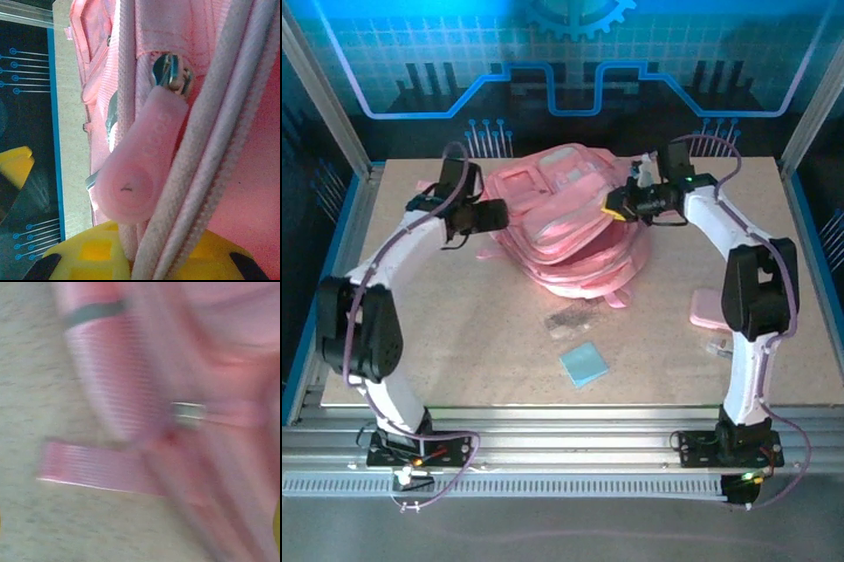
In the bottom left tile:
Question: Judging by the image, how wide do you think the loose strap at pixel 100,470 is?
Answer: Approx. 27 mm.

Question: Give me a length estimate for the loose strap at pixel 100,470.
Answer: Approx. 73 mm.

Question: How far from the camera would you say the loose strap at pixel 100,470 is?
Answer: Approx. 234 mm.

